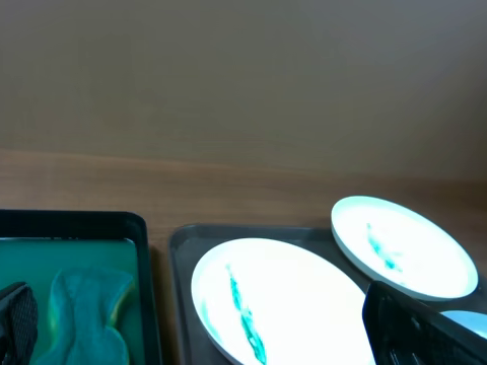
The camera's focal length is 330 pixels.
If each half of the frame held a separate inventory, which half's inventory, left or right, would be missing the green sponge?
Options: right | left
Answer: right
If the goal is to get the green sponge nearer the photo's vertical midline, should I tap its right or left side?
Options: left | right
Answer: left
